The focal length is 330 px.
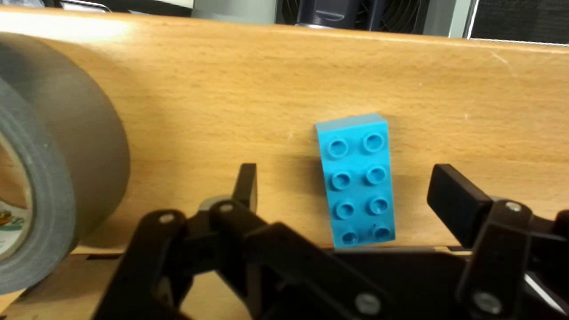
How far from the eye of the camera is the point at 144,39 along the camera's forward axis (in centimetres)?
18.8

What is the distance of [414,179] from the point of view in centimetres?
21.4

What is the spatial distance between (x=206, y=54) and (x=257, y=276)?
14.0 cm

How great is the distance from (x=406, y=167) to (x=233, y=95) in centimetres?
11.9

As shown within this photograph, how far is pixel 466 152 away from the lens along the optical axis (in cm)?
20.7

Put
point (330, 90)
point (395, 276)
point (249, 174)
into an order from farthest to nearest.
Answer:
point (330, 90) > point (249, 174) > point (395, 276)

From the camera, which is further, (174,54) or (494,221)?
(174,54)

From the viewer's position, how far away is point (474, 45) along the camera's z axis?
0.604ft

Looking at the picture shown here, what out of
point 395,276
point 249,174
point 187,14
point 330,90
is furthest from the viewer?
point 187,14

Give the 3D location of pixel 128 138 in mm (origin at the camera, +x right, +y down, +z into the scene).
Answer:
(-101, -14, 208)

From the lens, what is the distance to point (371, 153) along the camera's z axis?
7.28 inches

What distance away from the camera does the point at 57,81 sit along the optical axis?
6.58 inches

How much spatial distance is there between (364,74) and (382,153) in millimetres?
48

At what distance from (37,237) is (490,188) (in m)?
0.262

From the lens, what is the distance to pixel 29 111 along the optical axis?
143 mm

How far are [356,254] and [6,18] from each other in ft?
0.748

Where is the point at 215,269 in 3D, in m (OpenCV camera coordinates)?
(-0.025, 0.039, 0.117)

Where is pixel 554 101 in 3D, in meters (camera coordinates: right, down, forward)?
(0.160, -0.036, 0.195)

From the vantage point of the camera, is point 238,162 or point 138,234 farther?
point 238,162

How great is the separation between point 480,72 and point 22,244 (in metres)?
0.262

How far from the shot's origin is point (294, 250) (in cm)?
8.7

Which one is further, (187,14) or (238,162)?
(187,14)

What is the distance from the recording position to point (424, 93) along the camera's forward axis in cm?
19.6
